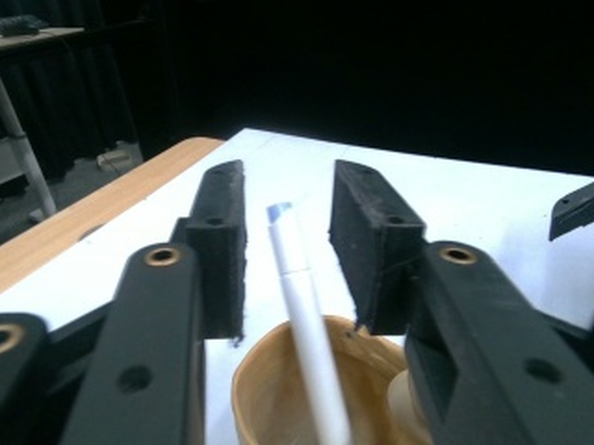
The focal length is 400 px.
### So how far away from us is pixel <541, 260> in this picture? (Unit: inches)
12.4

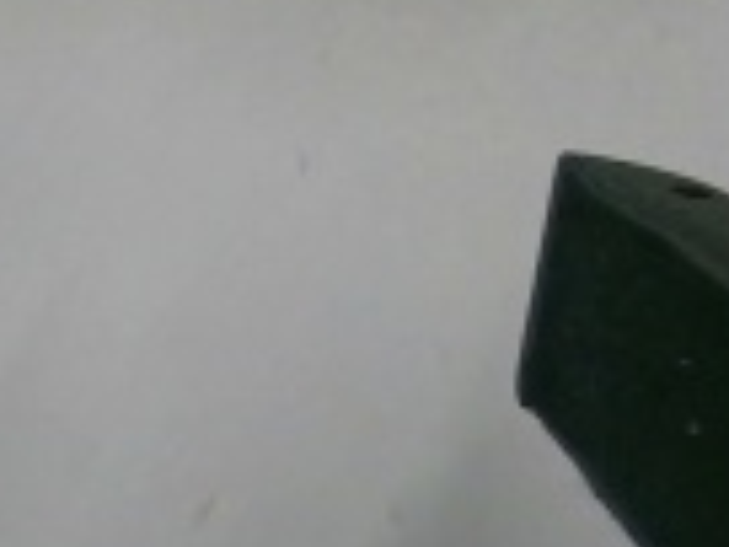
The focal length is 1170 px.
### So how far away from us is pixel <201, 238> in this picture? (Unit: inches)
7.1

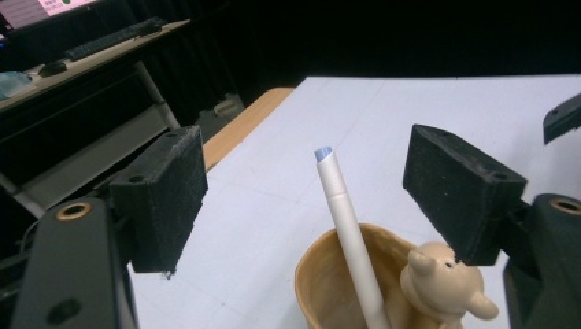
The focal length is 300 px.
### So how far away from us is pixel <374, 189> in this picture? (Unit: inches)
11.8

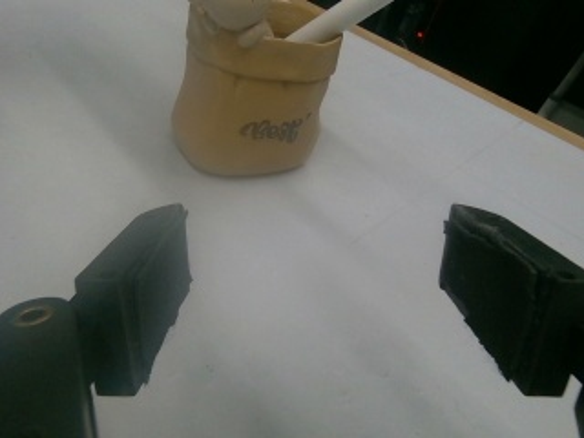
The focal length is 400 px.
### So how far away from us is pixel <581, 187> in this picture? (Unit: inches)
12.0

